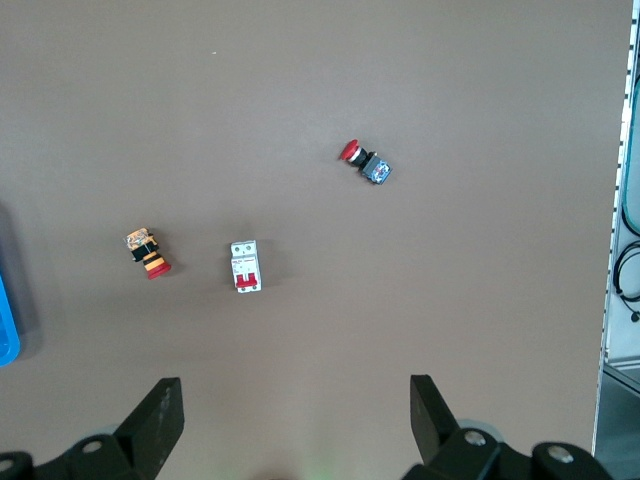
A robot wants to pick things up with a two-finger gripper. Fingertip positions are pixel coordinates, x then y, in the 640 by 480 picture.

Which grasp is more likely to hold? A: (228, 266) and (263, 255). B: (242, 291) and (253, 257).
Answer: A

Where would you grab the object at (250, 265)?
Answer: [[228, 268], [265, 262]]

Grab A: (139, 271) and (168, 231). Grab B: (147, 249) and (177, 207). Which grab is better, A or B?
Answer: A

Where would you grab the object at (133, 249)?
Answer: [[139, 224], [164, 276]]

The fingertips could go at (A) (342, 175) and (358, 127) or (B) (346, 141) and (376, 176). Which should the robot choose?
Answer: A

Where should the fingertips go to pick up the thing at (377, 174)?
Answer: [[354, 176], [375, 148]]

